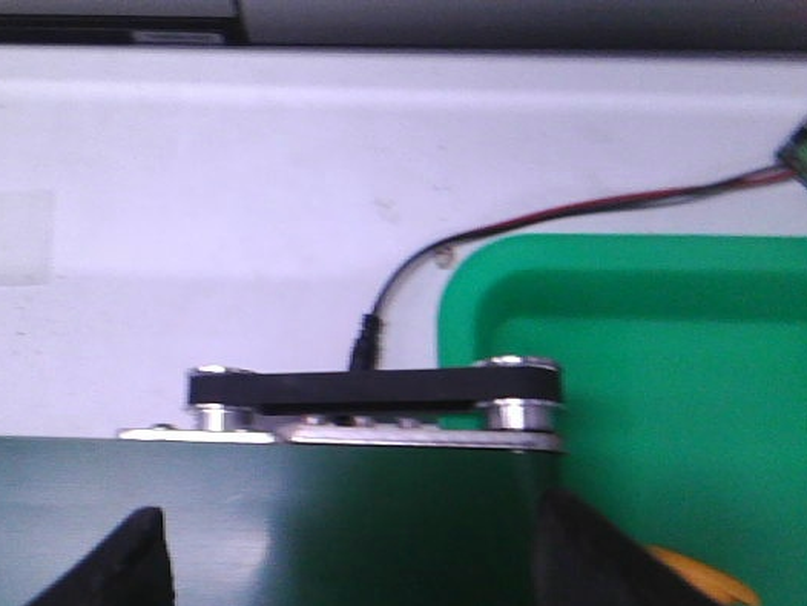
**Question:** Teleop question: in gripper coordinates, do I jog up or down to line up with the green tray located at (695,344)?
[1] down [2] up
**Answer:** 1

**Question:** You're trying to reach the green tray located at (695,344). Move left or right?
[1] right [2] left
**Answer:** 1

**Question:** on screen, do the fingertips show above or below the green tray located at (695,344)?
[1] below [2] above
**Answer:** 1

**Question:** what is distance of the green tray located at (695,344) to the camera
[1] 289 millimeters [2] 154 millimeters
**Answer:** 1

